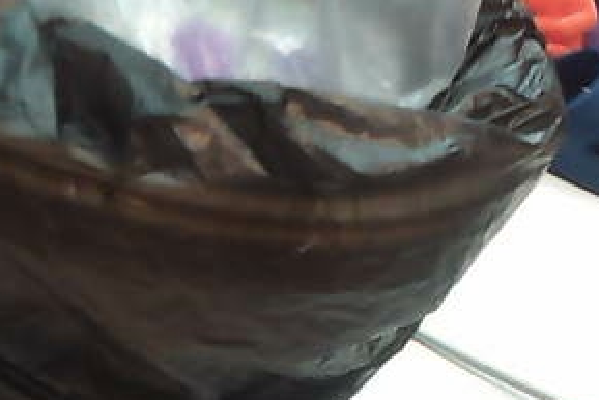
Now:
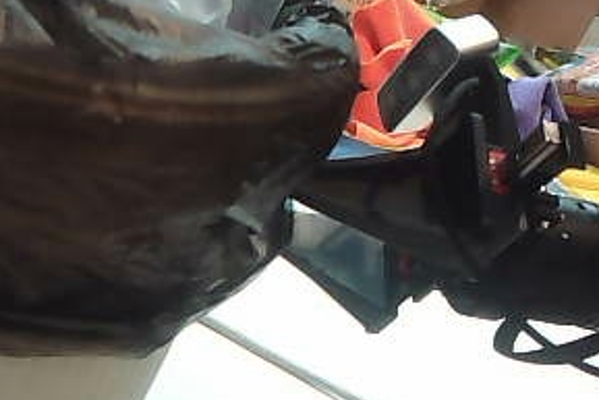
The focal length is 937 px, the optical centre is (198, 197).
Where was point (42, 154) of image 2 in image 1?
[248, 294]
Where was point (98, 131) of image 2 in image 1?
[313, 268]
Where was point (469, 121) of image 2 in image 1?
moved
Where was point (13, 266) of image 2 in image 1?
[197, 383]
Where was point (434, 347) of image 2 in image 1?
[546, 289]
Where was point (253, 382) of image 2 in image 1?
hidden
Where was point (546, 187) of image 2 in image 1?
moved
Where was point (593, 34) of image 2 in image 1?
out of view
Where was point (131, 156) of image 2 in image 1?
[346, 286]
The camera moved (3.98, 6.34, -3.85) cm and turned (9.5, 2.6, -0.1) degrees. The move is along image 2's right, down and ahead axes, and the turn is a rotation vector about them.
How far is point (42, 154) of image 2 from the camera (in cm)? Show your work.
Same point in image 1: (248, 294)
Lens distortion: small
With the camera's turn undone = (248, 294) rotated by (-9.5, -2.6, 0.1) degrees = (206, 455)
Disparity in y = 455 - 154 = 301 px
Pixels from centre = 455 - 197 = 258 px
Depth = (focal length × move down - pixels from centre × move ahead) / disparity = (937 × 6.34 - 258 × (-3.85)) / 301 = (5940.58 - (-993.3)) / 301 = 6933.88 / 301 = 23.0 cm
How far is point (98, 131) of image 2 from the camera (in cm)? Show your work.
Same point in image 1: (313, 268)
Lens distortion: small
With the camera's turn undone = (313, 268) rotated by (-9.5, -2.6, 0.1) degrees = (272, 427)
Disparity in y = 427 - 131 = 296 px
Pixels from centre = 427 - 197 = 230 px
Depth = (focal length × move down - pixels from centre × move ahead) / disparity = (937 × 6.34 - 230 × (-3.85)) / 296 = (5940.58 - (-885.5)) / 296 = 6826.08 / 296 = 23.1 cm
